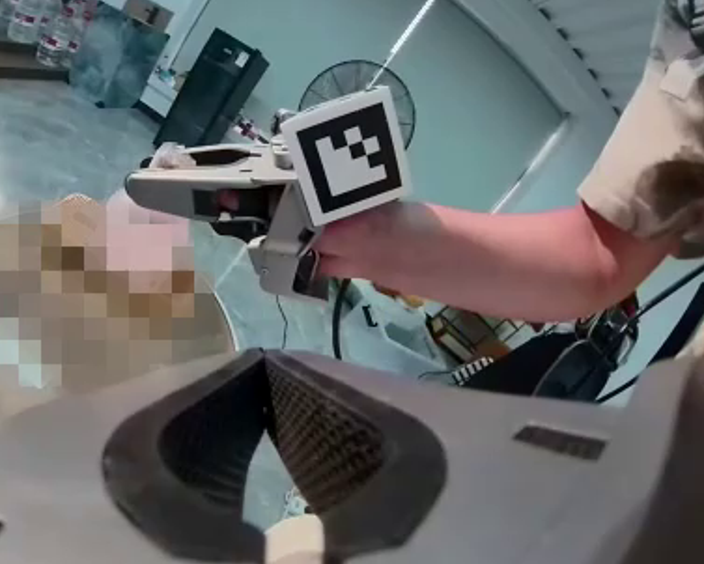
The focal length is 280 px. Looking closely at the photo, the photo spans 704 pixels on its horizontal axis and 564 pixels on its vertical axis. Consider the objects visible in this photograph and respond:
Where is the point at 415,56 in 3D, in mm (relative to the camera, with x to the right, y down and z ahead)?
(714, -1954, 2112)

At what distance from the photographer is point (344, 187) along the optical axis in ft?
0.52

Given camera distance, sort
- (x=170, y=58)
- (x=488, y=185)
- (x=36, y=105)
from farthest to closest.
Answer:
1. (x=488, y=185)
2. (x=170, y=58)
3. (x=36, y=105)

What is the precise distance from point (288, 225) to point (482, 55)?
314.1 centimetres

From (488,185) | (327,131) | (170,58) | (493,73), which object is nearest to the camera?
(327,131)

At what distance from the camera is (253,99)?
6.923 feet

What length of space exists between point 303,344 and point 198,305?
1054 mm

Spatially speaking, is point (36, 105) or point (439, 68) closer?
point (36, 105)

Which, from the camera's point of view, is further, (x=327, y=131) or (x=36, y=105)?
(x=36, y=105)

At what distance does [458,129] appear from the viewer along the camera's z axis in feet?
8.22

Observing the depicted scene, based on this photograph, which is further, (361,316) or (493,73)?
(493,73)

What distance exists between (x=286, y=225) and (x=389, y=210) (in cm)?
7.7

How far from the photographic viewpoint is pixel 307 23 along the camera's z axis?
5.962 ft

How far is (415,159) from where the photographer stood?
2611 millimetres

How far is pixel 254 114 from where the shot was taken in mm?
2184

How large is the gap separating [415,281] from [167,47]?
120.35 inches

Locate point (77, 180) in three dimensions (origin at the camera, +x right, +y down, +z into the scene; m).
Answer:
(-1.399, -0.462, 0.938)

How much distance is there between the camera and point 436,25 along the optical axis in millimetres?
1974

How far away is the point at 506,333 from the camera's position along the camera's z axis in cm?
318.6

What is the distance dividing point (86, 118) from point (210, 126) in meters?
1.00

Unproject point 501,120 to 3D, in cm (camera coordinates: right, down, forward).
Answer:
(157.3, -146.7, 250.0)

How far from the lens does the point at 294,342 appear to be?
1547 millimetres

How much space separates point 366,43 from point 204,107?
1582 mm
